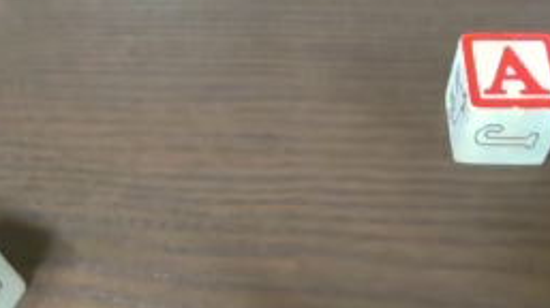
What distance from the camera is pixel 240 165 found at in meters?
0.23

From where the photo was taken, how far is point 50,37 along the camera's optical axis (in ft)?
0.86

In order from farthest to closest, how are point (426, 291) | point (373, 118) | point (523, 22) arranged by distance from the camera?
point (523, 22)
point (373, 118)
point (426, 291)

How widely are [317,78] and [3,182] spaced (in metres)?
0.11

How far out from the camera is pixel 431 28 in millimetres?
257

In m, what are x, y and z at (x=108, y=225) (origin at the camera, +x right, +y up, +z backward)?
(-0.052, -0.022, -0.217)

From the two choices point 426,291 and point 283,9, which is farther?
point 283,9

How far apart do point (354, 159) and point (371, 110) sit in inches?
0.83

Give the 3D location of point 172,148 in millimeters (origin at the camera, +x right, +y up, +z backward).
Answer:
(-34, 2, -232)

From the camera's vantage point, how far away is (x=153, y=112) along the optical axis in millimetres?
241

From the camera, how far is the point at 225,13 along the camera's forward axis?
265 millimetres

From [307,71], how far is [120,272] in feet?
0.31

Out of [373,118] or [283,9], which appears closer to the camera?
[373,118]

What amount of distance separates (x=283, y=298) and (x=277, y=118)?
6.5 centimetres

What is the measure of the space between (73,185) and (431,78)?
12.7cm

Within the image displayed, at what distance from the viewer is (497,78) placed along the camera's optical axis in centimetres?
20.6

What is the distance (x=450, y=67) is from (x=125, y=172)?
119 mm

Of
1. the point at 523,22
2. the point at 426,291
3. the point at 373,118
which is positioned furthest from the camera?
the point at 523,22

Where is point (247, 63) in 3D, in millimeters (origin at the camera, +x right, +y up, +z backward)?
(-10, 32, -251)

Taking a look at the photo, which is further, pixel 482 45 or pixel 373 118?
pixel 373 118

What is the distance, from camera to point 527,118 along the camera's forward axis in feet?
0.66

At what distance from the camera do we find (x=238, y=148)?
23.1cm

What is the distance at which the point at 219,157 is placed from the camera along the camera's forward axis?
229 millimetres
